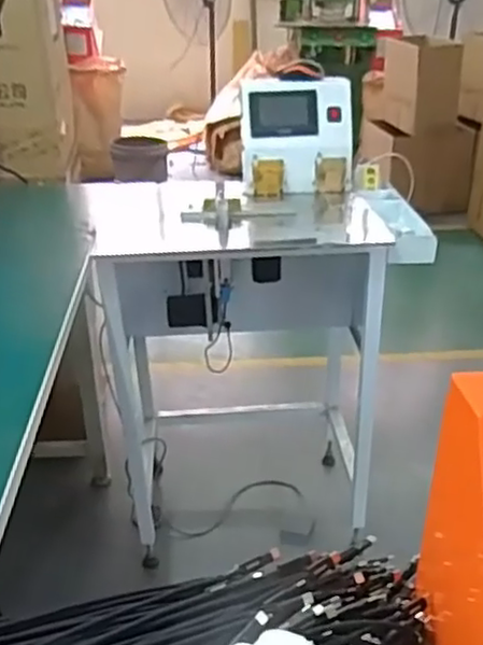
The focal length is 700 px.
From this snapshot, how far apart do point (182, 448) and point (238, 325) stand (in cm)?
53.0

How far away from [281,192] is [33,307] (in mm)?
661

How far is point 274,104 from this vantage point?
4.890 ft

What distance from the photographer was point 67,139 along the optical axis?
179.2cm

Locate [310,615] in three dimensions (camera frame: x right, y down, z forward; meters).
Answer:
(0.044, 0.189, 0.428)

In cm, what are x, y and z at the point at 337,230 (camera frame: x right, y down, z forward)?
(20.2, -17.9, 152.7)

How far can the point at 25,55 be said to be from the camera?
160.7 cm

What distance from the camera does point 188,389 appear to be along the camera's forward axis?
2.301m

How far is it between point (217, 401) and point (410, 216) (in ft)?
3.416

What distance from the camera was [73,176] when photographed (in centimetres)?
184.1

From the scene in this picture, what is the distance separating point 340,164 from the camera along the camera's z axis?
151.3 centimetres

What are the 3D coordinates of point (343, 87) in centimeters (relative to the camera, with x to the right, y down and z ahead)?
(20.9, -45.3, 153.0)

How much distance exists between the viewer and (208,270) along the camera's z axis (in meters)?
1.420

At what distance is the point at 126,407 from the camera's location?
1.392m

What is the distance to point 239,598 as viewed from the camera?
45.9 cm

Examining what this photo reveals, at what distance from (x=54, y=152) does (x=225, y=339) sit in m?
0.585
